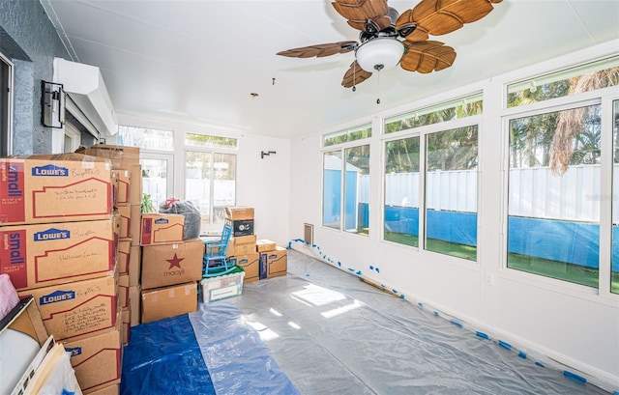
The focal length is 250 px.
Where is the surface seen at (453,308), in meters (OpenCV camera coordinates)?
(1.55, 1.20, 2.73)

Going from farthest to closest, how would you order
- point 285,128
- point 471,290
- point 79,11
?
1. point 285,128
2. point 471,290
3. point 79,11

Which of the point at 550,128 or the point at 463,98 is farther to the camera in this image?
the point at 463,98

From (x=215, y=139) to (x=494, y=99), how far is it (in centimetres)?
439

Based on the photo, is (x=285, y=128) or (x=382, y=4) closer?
(x=382, y=4)

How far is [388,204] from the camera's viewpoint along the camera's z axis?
3.63 meters

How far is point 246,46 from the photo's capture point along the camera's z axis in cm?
207

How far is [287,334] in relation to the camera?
7.86 feet

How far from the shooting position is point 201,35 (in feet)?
6.33

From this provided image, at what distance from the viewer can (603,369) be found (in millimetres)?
1849

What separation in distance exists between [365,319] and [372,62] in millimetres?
2447

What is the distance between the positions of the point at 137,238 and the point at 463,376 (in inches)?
119

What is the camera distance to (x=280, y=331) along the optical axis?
8.00 ft

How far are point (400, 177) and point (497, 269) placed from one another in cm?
152

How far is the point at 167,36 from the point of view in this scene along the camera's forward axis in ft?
6.41

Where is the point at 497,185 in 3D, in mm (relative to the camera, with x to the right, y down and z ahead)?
(1816, -112, 2447)

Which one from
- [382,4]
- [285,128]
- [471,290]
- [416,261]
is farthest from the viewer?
[285,128]

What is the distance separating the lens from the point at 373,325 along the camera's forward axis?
2.57m

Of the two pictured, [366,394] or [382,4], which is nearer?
[382,4]

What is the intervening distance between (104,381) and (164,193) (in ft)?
11.4

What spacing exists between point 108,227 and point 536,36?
305cm

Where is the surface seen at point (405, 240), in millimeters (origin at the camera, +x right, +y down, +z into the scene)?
(1278, 578, 3367)

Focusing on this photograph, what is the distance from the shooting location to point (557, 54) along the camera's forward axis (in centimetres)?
205
